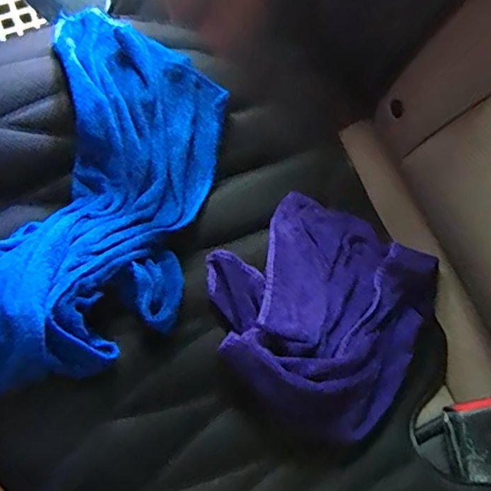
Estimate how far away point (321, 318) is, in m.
0.392
